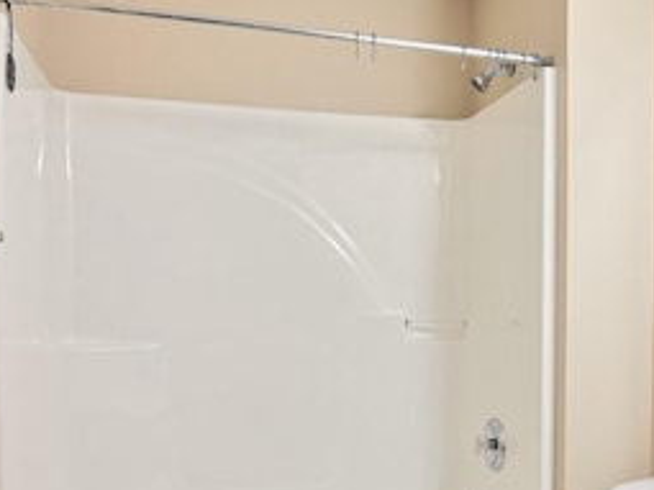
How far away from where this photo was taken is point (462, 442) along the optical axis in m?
2.88

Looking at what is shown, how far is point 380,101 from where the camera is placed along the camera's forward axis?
10.5 feet

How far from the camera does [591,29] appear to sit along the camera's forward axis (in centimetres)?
224

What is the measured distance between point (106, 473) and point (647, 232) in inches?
82.7

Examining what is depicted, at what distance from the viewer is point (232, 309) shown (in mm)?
2956

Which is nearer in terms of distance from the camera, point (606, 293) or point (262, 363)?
point (606, 293)

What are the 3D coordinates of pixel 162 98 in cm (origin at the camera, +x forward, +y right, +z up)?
(309, -60, 54)

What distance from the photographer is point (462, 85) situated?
3233 millimetres

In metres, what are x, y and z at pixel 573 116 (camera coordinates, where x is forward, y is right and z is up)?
(2.21, 0.76, 0.39)

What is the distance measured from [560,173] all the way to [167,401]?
1.67 metres

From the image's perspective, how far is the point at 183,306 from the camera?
293cm

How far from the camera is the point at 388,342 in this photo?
299 centimetres

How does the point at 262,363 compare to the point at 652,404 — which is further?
the point at 262,363

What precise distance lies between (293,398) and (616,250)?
141 centimetres

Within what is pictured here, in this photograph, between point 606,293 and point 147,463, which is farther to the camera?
point 147,463

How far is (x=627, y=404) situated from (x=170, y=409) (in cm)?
169

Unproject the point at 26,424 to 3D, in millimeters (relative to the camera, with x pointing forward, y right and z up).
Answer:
(2290, -854, -537)

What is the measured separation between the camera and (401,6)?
3182mm

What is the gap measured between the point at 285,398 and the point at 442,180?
1096mm

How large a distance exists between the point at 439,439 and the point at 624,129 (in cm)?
145

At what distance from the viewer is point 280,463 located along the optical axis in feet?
9.51
